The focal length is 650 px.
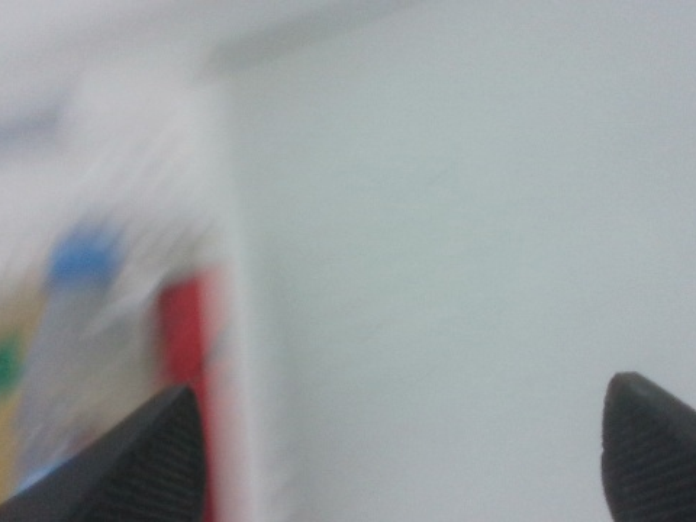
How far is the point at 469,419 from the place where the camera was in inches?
14.60

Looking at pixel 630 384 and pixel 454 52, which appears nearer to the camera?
pixel 630 384

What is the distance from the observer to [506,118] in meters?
0.426

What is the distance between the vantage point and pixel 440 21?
0.456 meters

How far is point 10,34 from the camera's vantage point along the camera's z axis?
0.386m

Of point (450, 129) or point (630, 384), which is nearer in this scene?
point (630, 384)

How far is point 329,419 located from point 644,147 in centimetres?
25.7

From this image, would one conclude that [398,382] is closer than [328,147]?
Yes

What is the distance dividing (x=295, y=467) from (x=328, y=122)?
223 mm

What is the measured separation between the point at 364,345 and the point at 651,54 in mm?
267

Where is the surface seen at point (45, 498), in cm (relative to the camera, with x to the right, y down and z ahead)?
(-3.6, 2.9, 8.2)

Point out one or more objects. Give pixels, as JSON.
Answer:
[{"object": "red can", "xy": [180, 341]}, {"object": "blue-capped bottle", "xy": [80, 311]}, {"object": "dustbin", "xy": [228, 218]}]

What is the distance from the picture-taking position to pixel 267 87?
0.462 metres

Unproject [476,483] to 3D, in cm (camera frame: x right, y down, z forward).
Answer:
(7.1, 12.3, 35.9)

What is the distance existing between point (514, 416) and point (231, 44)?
29.9cm

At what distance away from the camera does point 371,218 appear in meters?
0.420

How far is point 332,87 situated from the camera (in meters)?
0.454

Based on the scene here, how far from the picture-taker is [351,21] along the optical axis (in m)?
0.462
